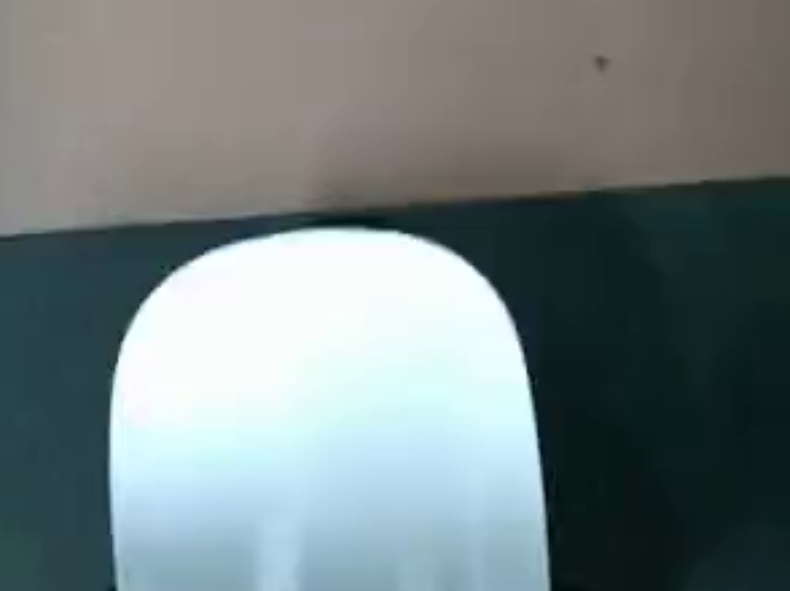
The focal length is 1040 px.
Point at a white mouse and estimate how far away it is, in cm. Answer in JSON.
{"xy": [334, 584], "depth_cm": 13.9}
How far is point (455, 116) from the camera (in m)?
0.168
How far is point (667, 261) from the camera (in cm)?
16.7
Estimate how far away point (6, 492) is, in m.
0.183
